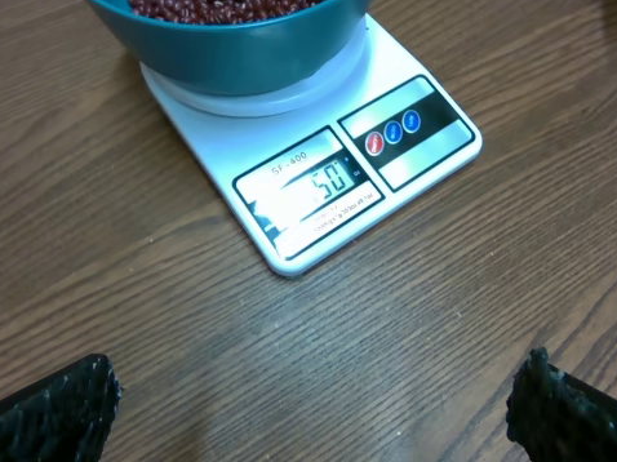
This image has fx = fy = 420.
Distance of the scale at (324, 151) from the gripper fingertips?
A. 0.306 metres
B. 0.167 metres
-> B.
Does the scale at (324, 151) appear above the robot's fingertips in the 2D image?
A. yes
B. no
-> A.
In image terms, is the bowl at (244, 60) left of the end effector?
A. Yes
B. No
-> A.
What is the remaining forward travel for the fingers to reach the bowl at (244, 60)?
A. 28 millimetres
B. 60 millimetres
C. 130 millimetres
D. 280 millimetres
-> C.
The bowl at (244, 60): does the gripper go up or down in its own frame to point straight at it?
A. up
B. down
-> A.
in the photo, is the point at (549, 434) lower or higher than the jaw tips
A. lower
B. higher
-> A.
